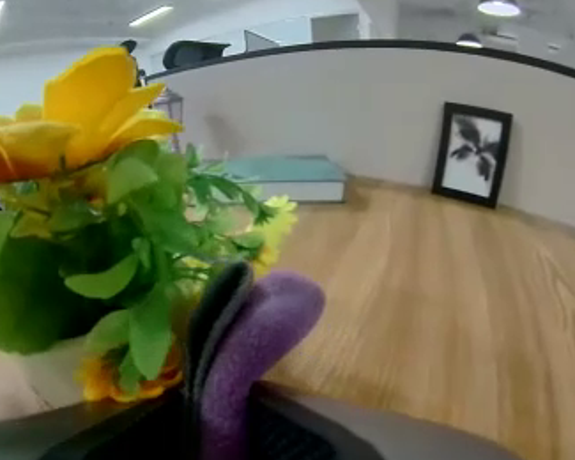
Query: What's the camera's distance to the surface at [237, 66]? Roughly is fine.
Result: 532mm.
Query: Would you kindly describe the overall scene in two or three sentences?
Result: The photo shows a wood-grain desk with a pale partition behind it, in what looks like an office with ceiling lights. Artificial-looking yellow flowers and green leaves fill the left side, while a book and a framed picture sit toward the back. In the foreground, a soft purple item is held at the dark gripper.
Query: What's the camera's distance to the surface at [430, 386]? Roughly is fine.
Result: 148mm.
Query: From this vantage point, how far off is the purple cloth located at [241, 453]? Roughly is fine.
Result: 81mm.
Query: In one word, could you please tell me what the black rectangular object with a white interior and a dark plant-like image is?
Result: Frame
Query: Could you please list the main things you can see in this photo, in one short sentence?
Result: I can see yellow flowers with green leaves, a soft purple item, a teal book, and a black picture frame on a wooden surface.
